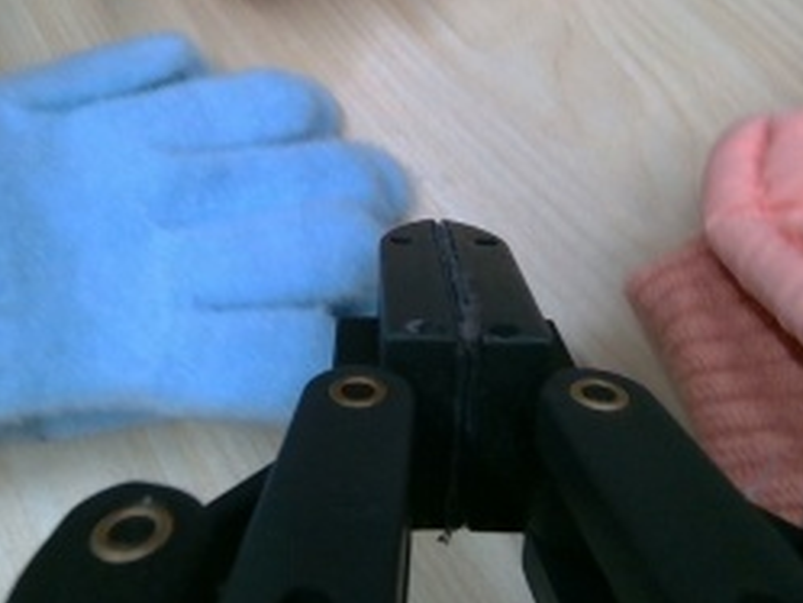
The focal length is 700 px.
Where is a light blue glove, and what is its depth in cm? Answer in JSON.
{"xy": [53, 249], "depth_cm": 11.4}
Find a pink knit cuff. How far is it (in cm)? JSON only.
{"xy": [798, 443], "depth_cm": 9.4}
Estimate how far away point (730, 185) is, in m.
0.11
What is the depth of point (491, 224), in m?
0.14
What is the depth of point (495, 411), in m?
0.07
